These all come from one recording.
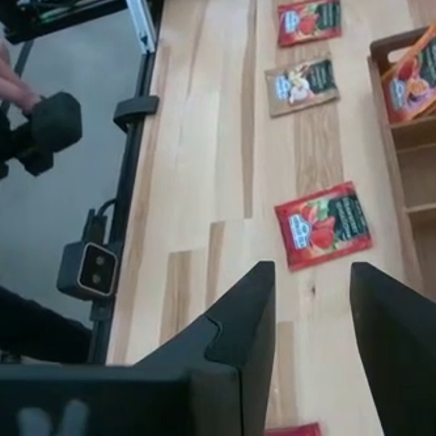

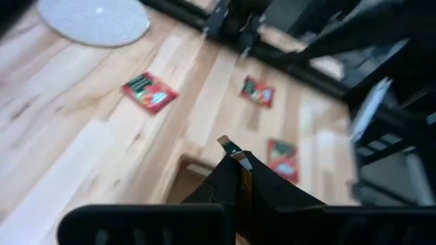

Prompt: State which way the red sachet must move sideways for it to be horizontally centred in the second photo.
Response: right

